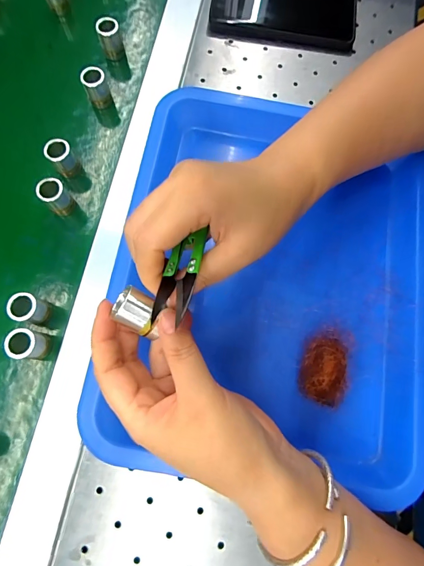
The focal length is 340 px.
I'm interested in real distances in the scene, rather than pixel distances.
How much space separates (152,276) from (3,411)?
0.651 feet

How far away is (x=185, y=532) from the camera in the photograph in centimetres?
25.6

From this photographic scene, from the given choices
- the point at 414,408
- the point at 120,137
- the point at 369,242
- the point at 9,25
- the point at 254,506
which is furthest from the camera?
the point at 9,25

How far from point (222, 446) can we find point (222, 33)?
417 mm

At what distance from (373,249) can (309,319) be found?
0.298 ft

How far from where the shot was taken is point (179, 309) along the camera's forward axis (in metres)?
0.177

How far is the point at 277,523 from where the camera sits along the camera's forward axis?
0.178 metres

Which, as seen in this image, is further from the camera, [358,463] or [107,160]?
[107,160]

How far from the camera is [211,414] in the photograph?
0.176 meters

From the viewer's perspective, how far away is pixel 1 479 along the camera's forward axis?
0.870 feet

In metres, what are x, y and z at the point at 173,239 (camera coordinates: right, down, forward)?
(-0.020, -0.023, 0.178)

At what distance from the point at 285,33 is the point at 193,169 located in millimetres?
299

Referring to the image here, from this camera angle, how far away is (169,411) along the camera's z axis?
187 mm

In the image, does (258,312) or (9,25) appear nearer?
(258,312)

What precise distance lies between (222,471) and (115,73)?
412 mm

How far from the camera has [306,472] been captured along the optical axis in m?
0.202

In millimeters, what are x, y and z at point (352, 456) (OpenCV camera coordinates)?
(114, 140, 271)

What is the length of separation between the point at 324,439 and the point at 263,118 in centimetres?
29.0

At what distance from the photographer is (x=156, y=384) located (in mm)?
218

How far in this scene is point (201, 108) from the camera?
0.322 metres

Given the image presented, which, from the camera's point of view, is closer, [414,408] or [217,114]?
[414,408]

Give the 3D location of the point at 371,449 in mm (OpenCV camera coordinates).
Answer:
(129, 134, 270)

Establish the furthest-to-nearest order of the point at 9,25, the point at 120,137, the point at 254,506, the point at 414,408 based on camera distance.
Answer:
the point at 9,25, the point at 120,137, the point at 414,408, the point at 254,506
